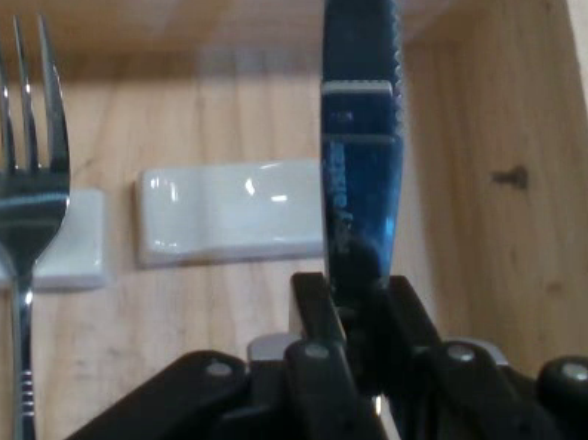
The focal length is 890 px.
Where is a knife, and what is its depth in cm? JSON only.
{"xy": [360, 123], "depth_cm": 17.2}
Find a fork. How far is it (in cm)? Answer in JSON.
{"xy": [18, 194], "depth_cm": 30.0}
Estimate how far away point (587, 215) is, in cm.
24.9
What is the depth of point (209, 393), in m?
0.130
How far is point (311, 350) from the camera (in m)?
0.137
